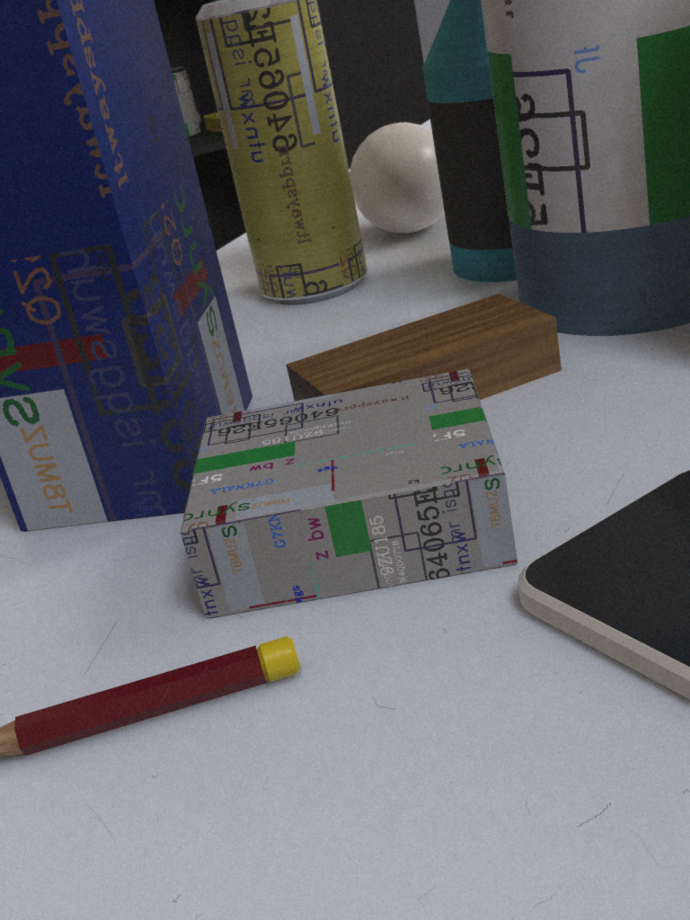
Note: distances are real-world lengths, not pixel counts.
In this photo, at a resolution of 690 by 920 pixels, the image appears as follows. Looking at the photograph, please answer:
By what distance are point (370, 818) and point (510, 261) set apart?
31.8 centimetres

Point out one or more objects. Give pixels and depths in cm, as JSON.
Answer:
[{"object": "box", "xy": [346, 496], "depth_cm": 27.4}, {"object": "ball", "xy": [397, 179], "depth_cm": 55.3}]

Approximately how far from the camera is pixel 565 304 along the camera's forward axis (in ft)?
1.349

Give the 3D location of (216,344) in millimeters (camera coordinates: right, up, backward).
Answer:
(-45, 40, -380)

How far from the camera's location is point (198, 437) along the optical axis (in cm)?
34.7

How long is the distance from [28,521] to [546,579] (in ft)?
0.578

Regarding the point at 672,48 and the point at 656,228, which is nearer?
the point at 672,48

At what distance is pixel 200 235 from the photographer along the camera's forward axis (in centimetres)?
37.7

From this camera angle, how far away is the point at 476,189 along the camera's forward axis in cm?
47.1

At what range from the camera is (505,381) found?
0.380 metres

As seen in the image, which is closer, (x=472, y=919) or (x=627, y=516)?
(x=472, y=919)

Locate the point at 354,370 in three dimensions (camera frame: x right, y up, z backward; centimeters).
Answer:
(0.3, 3.0, -37.0)

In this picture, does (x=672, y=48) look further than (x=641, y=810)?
Yes

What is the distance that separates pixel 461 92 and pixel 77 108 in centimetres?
21.2

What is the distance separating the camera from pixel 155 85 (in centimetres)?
34.8

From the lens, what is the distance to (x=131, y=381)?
0.325 meters

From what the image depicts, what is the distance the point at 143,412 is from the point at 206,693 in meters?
0.107

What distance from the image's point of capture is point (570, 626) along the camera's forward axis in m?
0.248
